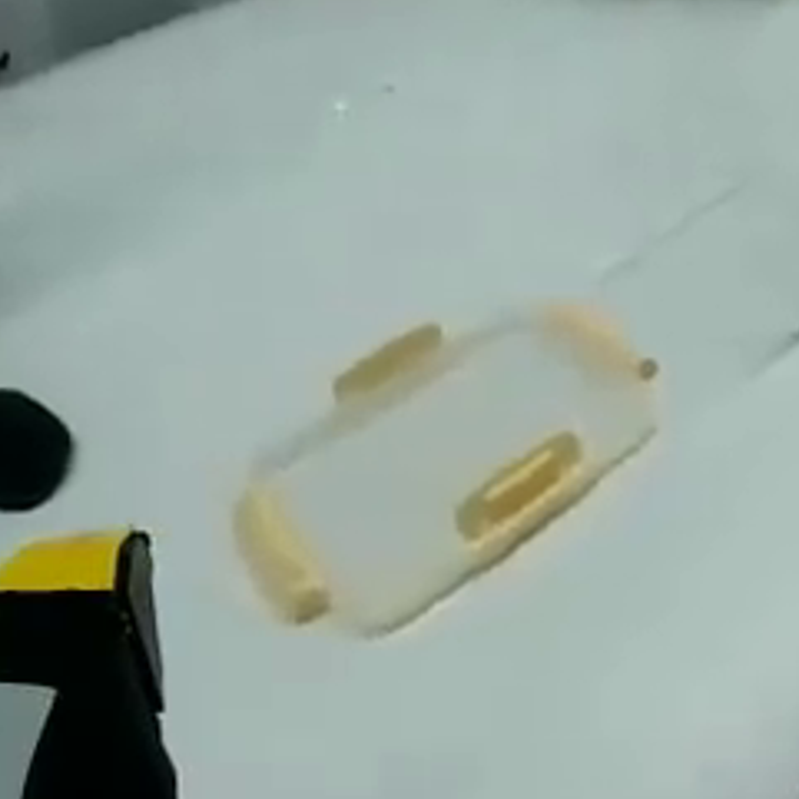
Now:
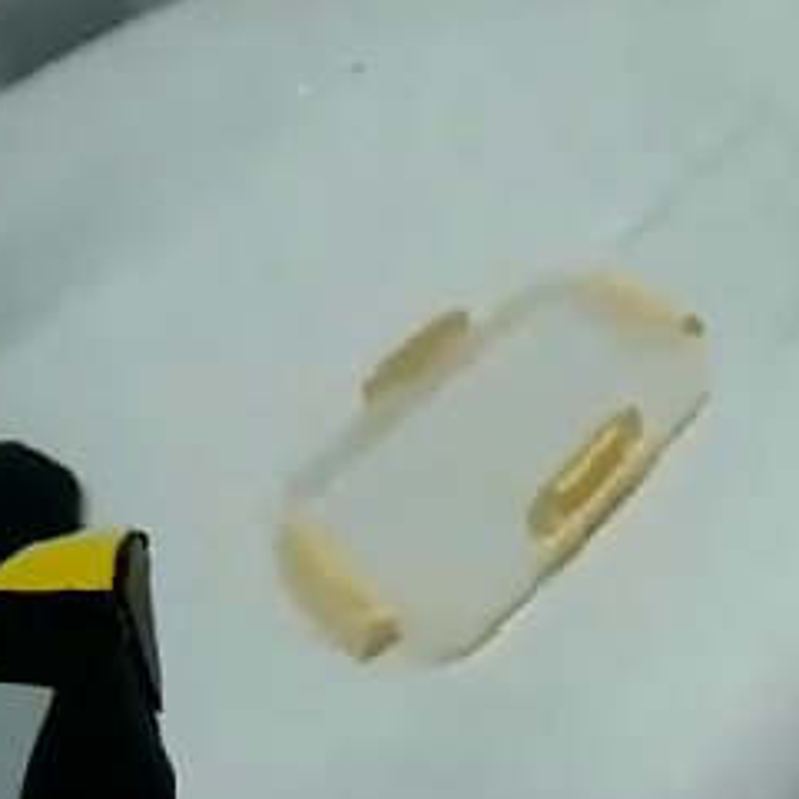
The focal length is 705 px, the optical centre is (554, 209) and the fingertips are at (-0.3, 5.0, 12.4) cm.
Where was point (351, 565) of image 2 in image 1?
[295, 541]
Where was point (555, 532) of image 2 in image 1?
[481, 536]
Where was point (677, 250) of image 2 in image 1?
[656, 292]
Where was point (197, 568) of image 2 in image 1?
[164, 524]
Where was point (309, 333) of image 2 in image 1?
[301, 330]
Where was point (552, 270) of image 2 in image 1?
[529, 297]
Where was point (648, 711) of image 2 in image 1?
[540, 709]
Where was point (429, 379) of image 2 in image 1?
[396, 388]
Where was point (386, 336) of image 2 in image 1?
[367, 340]
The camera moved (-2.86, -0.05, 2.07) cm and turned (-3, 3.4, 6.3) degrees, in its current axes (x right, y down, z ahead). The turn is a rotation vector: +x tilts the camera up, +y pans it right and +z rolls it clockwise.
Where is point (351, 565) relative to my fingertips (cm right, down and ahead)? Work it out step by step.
In image 1: (295, 541)
Lens distortion: too large to triangulate
Depth ≈ 24.1 cm
Right of the camera ≈ -7.9 cm
Down from the camera ≈ 13.9 cm
Offset = (right, down, depth) − fingertips = (-7.9, 13.9, 24.1) − (-0.3, 5.0, 12.4) = (-7.6, 8.9, 11.7) cm
Would the fingertips close on that exact spot? no
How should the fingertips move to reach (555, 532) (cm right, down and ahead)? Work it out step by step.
In image 1: (481, 536)
Lens distortion: large, but it has little effect on this depth
Corrected for the turn = (481, 536) rotated by (3, -3.4, -6.3) degrees = (475, 502)
Parallax in x = 475 − 555 = -80 px
Pixels from centre = 475 − 554 = -79 px
Depth = (focal length × move right − pixels from centre × move ahead) ÷ parallax = (705 × (-2.86) − (-79) × 2.07) ÷ (-80) = (-2016.3 − (-163.53)) ÷ (-80) = -1852.77 ÷ (-80) = 23.2 cm
Right of the camera ≈ 0.0 cm
Down from the camera ≈ 11.5 cm
Offset = (right, down, depth) − fingertips = (0.0, 11.5, 23.2) − (-0.3, 5.0, 12.4) = (0.3, 6.5, 10.8) cm
Would the fingertips close on that exact spot? no
